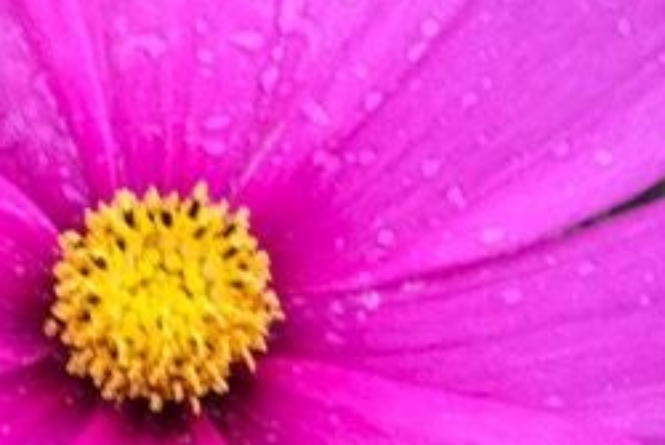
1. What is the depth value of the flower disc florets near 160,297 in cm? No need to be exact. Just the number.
20
